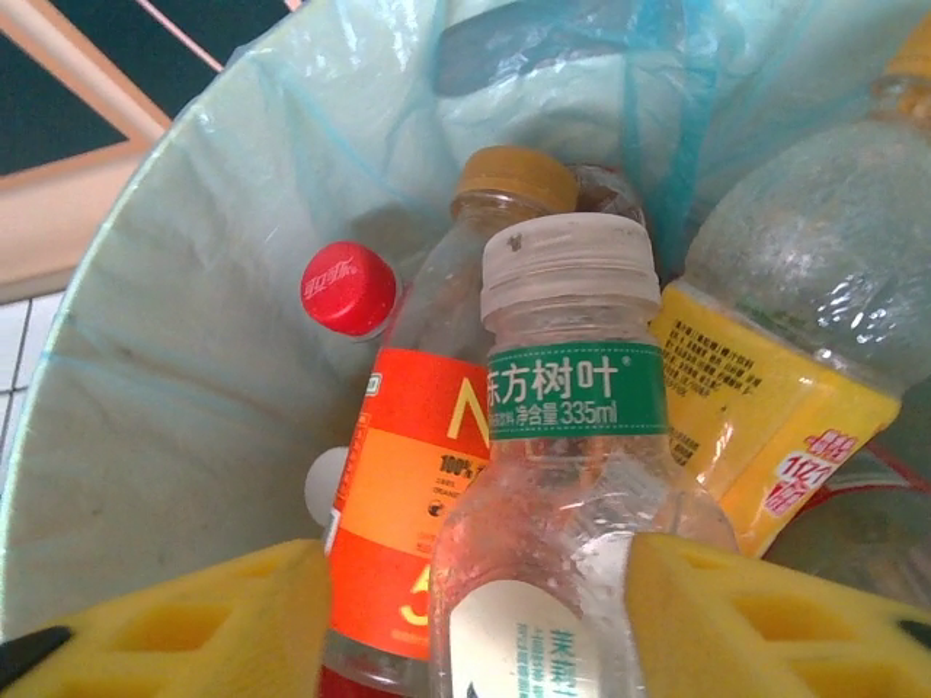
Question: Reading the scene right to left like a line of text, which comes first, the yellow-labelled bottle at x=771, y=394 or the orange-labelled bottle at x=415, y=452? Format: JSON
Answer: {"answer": "the yellow-labelled bottle"}

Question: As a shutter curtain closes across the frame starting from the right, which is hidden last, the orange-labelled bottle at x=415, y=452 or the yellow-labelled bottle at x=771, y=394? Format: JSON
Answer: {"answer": "the orange-labelled bottle"}

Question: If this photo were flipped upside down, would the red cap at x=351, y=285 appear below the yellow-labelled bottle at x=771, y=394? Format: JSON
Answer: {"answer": "yes"}

